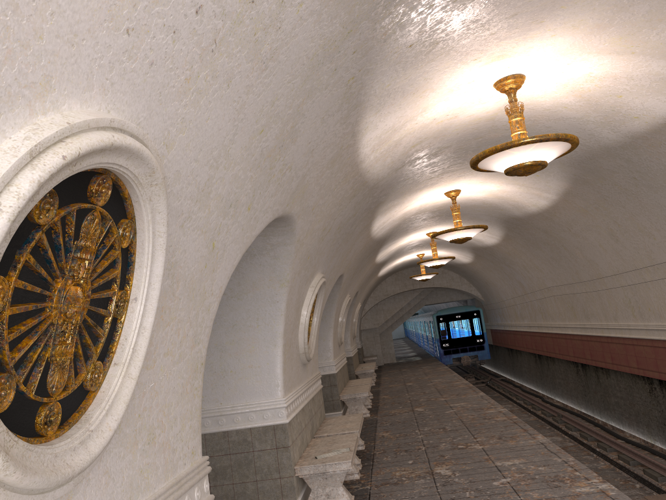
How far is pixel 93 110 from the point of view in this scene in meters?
1.78

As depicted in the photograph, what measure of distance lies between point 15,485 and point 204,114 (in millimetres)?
1572

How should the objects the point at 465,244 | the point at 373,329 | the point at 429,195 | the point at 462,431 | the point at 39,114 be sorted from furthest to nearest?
the point at 373,329
the point at 465,244
the point at 429,195
the point at 462,431
the point at 39,114

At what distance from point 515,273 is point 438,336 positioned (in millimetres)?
8824

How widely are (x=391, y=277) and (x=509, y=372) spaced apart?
6.06m

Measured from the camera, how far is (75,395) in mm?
2210

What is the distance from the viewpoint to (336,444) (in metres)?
6.92

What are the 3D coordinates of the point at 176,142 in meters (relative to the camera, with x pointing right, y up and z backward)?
(-0.65, 0.44, -2.38)

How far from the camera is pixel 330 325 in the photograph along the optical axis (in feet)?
39.5

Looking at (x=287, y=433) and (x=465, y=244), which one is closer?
(x=287, y=433)

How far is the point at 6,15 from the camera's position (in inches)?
52.6

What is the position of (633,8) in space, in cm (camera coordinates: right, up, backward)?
(228, 183, -438)

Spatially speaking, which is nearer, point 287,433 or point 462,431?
point 287,433

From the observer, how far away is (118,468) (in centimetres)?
235

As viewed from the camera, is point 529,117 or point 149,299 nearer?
point 149,299

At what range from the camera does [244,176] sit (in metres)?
3.34

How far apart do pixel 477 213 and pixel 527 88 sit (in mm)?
6895

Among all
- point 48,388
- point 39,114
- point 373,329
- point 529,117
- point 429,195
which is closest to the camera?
point 39,114

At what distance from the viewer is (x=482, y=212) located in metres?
12.4

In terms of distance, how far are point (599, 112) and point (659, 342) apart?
5.01 meters

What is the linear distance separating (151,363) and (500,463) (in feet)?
18.3

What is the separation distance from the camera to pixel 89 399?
211 centimetres

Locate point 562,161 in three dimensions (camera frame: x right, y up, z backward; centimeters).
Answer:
(323, 125, -811)
